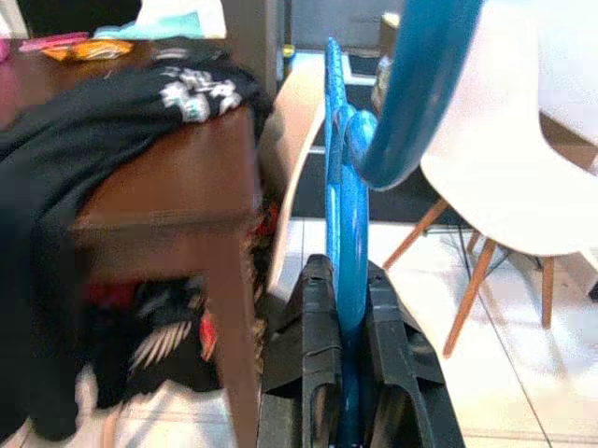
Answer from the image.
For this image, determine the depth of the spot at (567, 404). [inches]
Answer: roughly 36.7 in
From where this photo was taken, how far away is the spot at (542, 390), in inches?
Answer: roughly 37.9 in
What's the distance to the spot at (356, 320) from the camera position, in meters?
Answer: roughly 0.074 m
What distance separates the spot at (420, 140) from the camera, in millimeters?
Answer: roughly 56 mm
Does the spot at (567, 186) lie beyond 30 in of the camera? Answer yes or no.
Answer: yes
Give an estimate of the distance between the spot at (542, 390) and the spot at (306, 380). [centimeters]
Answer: roughly 116.5 cm
